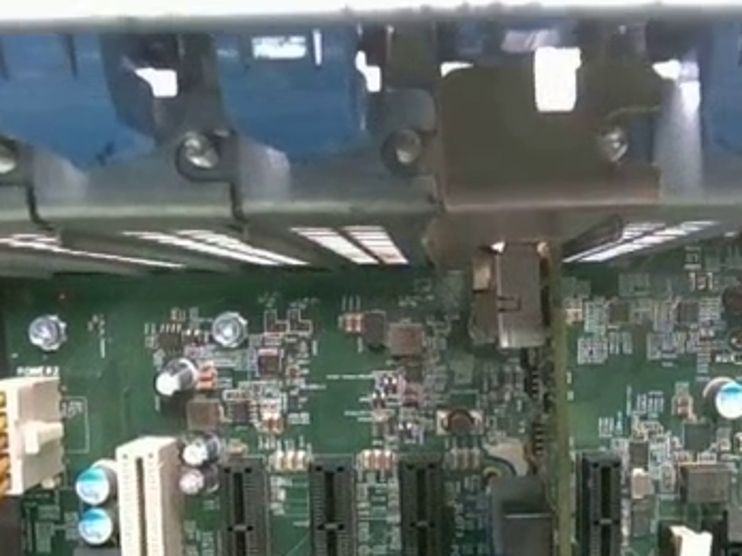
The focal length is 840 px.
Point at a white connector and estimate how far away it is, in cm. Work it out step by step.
Location: (33, 395)
Edges: (6, 380), (17, 495)
Size in pixels = sqrt((17 - 6)^2 + (495 - 380)^2) = 116 px
True size: about 2.4 cm
Distance = focal length * true size / size in pixels = 840 * 2.4 / 116 = 17.4 cm
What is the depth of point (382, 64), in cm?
8.1
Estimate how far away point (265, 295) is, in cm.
19.1
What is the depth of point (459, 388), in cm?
19.4
